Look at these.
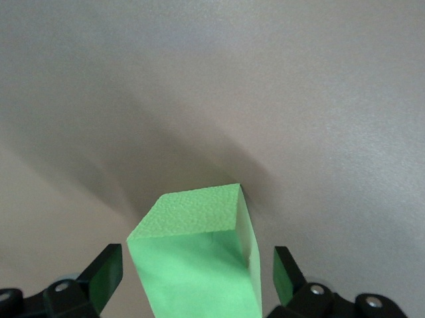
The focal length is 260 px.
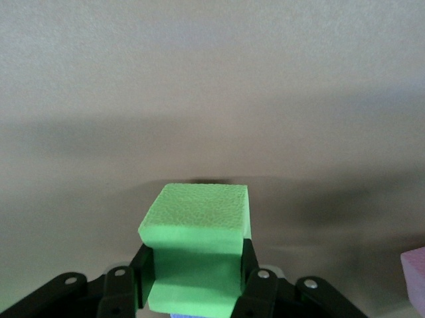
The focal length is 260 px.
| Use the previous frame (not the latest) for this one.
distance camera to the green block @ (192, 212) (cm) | 14.9 |
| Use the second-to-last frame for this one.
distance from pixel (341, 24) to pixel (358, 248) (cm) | 14.7 |
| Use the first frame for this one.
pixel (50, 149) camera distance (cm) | 19.4 |
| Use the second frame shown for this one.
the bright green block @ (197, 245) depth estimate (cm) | 13.3 |
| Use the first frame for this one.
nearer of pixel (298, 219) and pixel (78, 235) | pixel (298, 219) |
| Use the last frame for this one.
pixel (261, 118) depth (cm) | 19.2 |
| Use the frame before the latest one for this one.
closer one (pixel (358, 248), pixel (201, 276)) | pixel (201, 276) |
